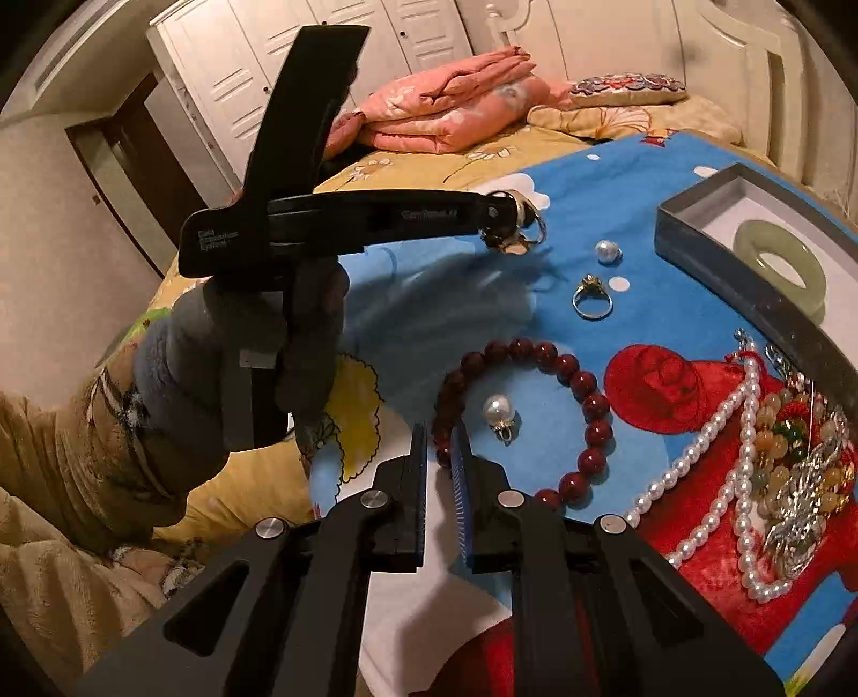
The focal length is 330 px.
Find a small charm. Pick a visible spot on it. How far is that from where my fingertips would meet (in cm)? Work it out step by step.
Where the fingertips would meet: pixel (434, 446), depth ≈ 12.9 cm
Small charm: pixel (498, 412), depth ≈ 13.5 cm
Ahead = object depth − fingertip depth = 13.5 − 12.9 = 0.6 cm
Right of the fingertips ≈ 2.7 cm
Down from the fingertips ≈ -1.3 cm
Distance = √(ahead² + right² + down²) = √(0.6² + 2.7² + (-1.3)²) = 3.1 cm
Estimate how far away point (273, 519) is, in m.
0.066
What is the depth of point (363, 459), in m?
0.152
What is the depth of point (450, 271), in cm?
21.2
